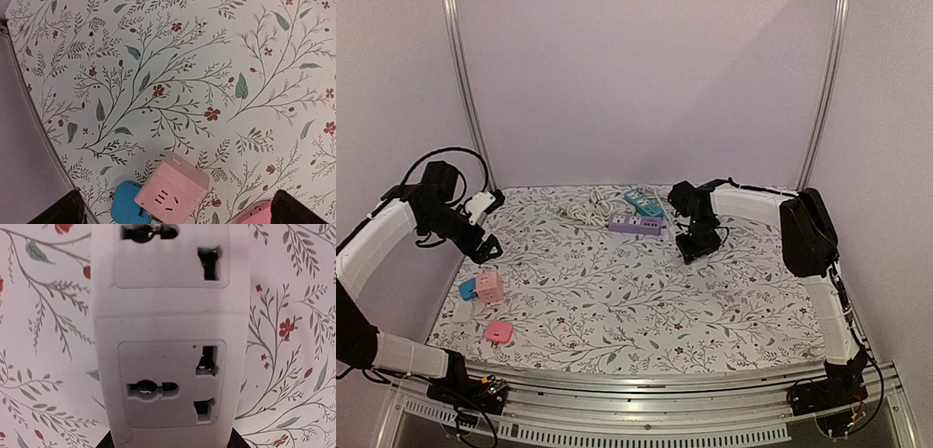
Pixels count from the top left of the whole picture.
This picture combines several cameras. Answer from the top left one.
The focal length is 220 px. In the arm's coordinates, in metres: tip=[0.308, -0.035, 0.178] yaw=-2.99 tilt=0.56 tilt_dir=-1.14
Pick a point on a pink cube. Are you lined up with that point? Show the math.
Pink cube: pixel (172, 192)
Spot straight below the gripper: (201, 150)
Error right in the image: about -0.025 m
Error up in the image: about -0.036 m
Image right, in the arm's axes = (cos(yaw), sin(yaw)) = (cos(-2.99), sin(-2.99)) = (-0.989, -0.151)
Image up, in the arm's axes = (-sin(yaw), cos(yaw)) = (0.151, -0.989)
Move = error right * image right + error up * image up = -0.025 * (-0.989, -0.151) + (-0.036) * (0.151, -0.989) = (0.019, 0.039) m
Target = tip + move = (0.308, -0.035) + (0.019, 0.039) = (0.327, 0.004) m
Distance to move = sqrt(0.019^2 + 0.039^2) = 0.043 m
Lined up (within 0.02 m)? 0.043 >= 0.02, so no
